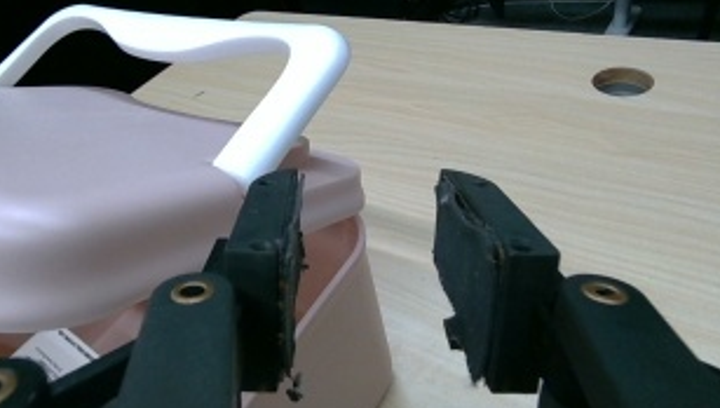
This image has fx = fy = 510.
[request] Can you measure the spot at (542, 404) to the spot at (477, 162)? Give it in centimeters.
[reply] 36.9 cm
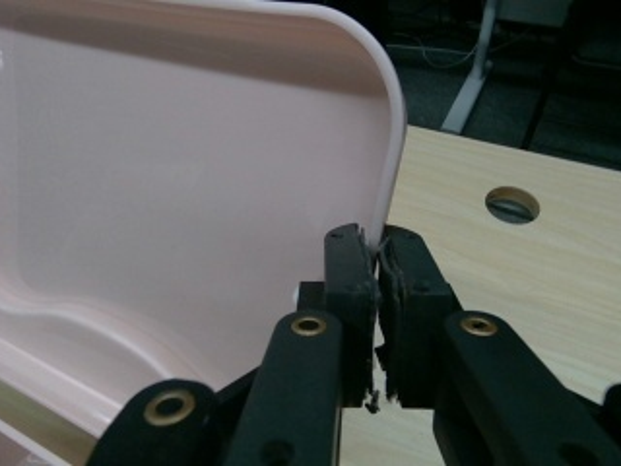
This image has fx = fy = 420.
[request] Can you measure the spot at (429, 59) to the spot at (480, 367)? Give it in centimeters.
[reply] 199.3 cm
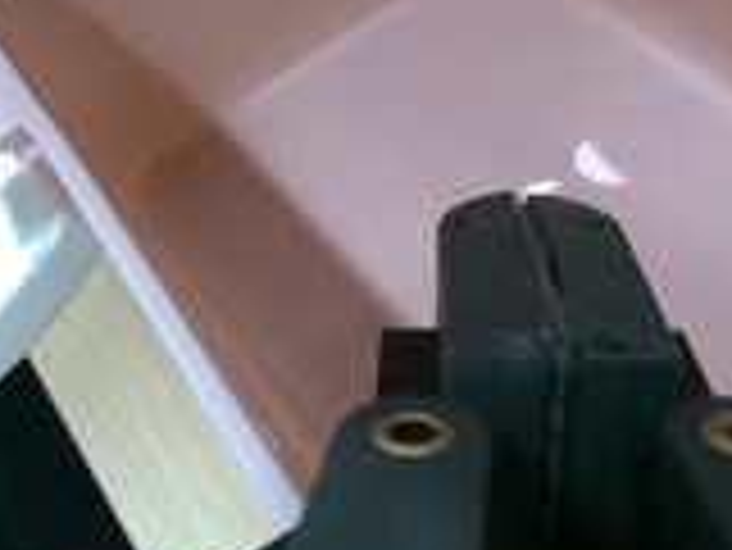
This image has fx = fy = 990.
[request] Can you measure the spot at (479, 484) to the spot at (429, 70)? Give it in centimeters.
[reply] 22.9 cm
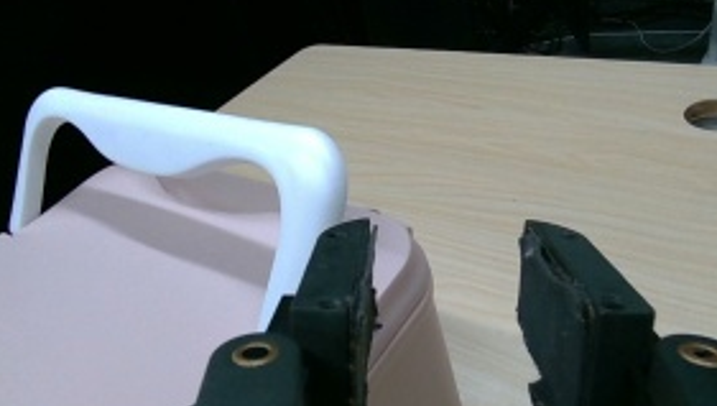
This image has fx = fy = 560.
[request] Can you measure the spot at (636, 169) to the spot at (626, 256)? Give it in centimeters.
[reply] 9.8 cm
